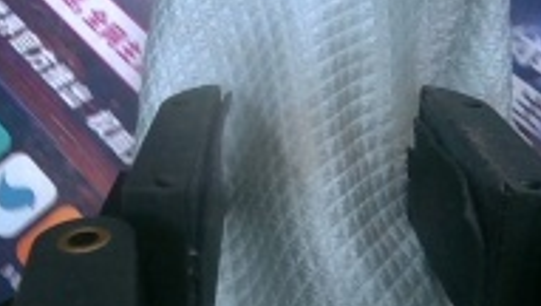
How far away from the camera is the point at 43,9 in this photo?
12.6 centimetres

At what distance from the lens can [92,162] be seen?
11.5 cm

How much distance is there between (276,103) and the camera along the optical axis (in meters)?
0.094

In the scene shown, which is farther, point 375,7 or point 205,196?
point 375,7

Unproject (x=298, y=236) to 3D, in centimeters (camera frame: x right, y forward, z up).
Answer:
(0.4, 9.0, -1.2)

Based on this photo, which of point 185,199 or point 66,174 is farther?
point 66,174

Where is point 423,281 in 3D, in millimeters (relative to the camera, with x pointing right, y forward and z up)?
(21, 89, -18)

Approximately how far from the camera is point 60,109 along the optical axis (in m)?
0.118

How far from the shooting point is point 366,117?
0.307 feet

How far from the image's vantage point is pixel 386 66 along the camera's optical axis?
9.5 cm

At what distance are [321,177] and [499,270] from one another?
1.16 inches

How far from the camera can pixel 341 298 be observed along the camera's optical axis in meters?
0.087

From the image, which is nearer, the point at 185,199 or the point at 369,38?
the point at 185,199

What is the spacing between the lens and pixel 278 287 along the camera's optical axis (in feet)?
0.295

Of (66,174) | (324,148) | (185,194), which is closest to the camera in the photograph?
(185,194)

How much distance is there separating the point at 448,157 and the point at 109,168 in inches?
2.49

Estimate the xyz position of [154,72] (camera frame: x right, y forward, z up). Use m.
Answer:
(-0.019, 0.099, 0.013)

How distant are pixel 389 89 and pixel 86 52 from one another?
6.3cm

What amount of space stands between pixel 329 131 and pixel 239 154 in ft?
0.047

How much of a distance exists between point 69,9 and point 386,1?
0.067 meters

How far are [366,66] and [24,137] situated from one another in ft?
0.217

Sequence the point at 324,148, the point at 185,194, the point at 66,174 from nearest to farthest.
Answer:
the point at 185,194 < the point at 324,148 < the point at 66,174

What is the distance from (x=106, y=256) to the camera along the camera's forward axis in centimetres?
6.4
